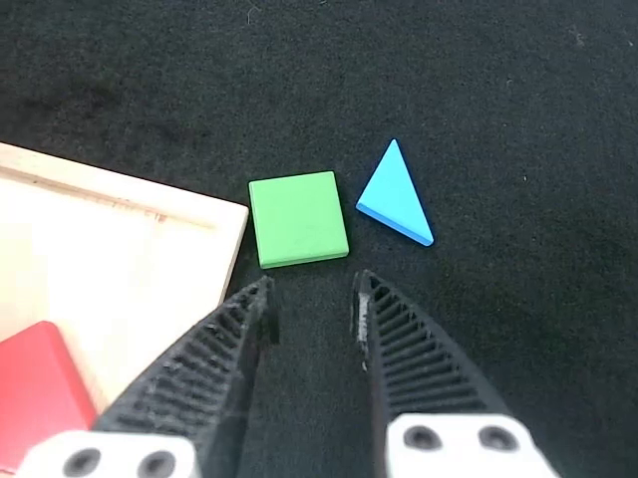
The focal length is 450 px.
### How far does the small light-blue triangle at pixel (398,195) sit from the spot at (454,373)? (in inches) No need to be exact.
4

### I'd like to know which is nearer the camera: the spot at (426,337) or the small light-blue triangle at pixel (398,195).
spot at (426,337)

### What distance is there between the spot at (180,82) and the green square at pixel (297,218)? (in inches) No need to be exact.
3

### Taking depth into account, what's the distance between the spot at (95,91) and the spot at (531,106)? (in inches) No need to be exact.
8

